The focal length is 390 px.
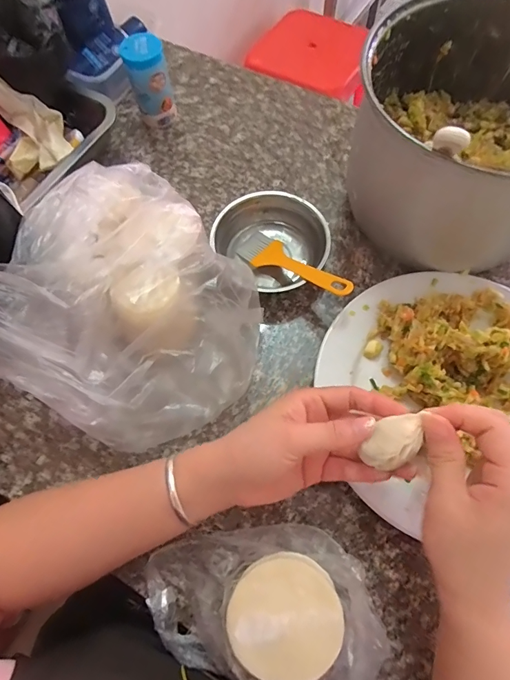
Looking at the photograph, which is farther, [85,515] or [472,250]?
[472,250]

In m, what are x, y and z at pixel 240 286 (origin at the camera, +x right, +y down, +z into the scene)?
(-0.014, -0.050, 0.367)

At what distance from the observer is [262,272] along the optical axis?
432mm

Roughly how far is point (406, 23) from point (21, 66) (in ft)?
1.259

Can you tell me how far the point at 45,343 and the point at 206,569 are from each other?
0.226m

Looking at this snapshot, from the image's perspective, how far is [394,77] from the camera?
1.342 ft

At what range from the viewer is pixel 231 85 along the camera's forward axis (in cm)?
54.7

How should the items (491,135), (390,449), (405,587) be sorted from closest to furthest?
1. (390,449)
2. (405,587)
3. (491,135)

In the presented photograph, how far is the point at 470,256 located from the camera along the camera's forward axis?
384mm

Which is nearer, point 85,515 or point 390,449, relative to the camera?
point 390,449

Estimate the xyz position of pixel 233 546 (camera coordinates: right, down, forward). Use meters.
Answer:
(-0.018, 0.174, 0.333)

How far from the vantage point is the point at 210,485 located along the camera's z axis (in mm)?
275

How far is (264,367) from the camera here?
0.391m

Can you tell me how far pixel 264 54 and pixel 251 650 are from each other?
3.779ft

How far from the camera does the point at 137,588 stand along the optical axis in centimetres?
32.5

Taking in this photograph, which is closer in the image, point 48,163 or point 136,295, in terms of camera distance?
point 136,295

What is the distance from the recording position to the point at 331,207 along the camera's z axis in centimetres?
46.3

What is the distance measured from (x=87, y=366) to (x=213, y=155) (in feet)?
1.043

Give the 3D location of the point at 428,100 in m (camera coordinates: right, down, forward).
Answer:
(0.189, -0.262, 0.432)

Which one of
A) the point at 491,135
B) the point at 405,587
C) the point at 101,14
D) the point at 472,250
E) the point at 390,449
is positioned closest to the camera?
the point at 390,449

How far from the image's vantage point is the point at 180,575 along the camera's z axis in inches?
12.83

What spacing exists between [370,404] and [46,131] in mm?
469

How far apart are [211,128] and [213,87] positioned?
7.4 centimetres
